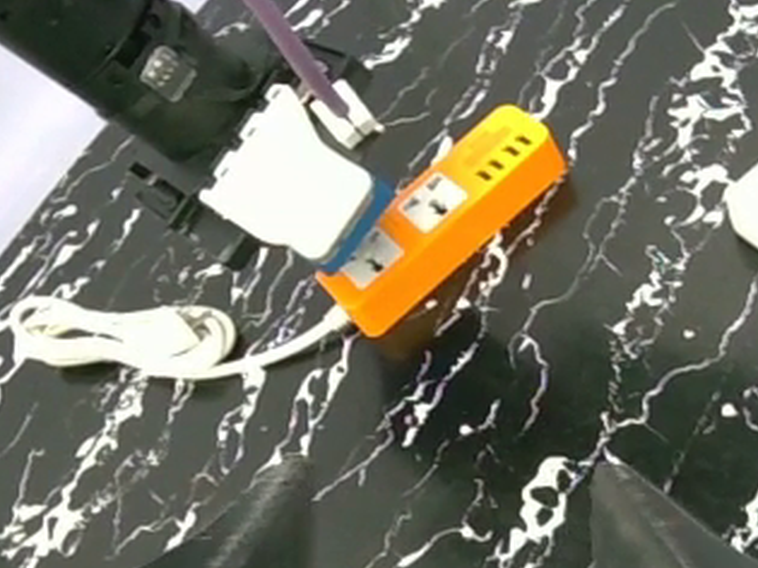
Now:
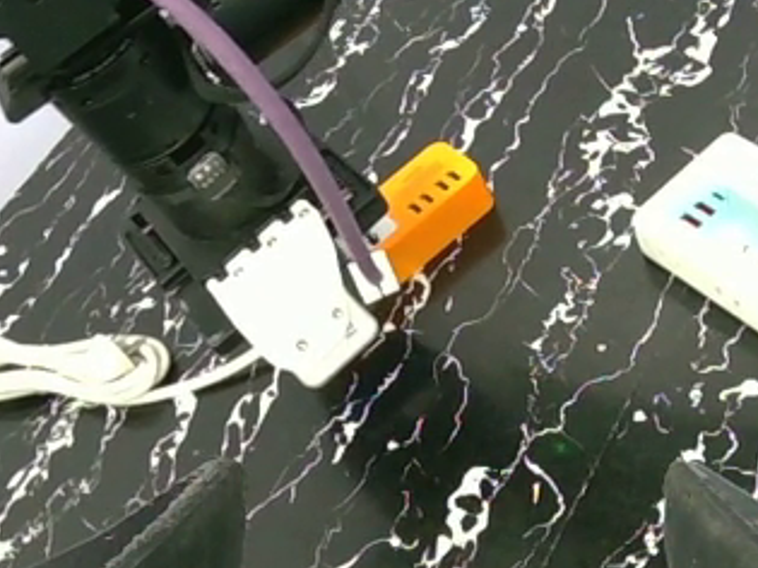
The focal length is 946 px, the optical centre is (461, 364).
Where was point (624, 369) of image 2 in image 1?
[713, 358]
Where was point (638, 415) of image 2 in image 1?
[727, 409]
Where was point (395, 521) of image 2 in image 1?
[468, 510]
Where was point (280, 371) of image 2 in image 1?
[349, 346]
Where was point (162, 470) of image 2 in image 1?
[229, 445]
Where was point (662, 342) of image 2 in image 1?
[755, 331]
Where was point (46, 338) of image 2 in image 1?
[114, 304]
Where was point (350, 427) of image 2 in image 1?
[421, 408]
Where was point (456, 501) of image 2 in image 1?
[531, 493]
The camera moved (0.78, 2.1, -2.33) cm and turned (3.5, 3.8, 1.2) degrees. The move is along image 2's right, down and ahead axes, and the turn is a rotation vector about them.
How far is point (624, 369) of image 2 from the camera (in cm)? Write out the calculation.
Same point in image 1: (713, 358)
Lens distortion: small
With the camera's turn undone = (713, 358) rotated by (-3.5, -3.8, -1.2) degrees = (648, 411)
Parallax in y = 411 − 369 = 42 px
Pixels from centre = 411 − 364 = 47 px
Depth = (focal length × move down − pixels from centre × move ahead) ÷ parallax = (946 × 2.1 − 47 × (-2.33)) ÷ 42 = (1986.6 − (-109.51)) ÷ 42 = 2096.11 ÷ 42 = 49.9 cm
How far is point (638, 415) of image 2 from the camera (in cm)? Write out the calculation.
Same point in image 1: (727, 409)
Lens distortion: small
With the camera's turn undone = (727, 409) rotated by (-3.5, -3.8, -1.2) degrees = (663, 461)
Parallax in y = 461 − 415 = 46 px
Pixels from centre = 461 − 364 = 97 px
Depth = (focal length × move down − pixels from centre × move ahead) ÷ parallax = (946 × 2.1 − 97 × (-2.33)) ÷ 46 = (1986.6 − (-226.01)) ÷ 46 = 2212.61 ÷ 46 = 48.1 cm
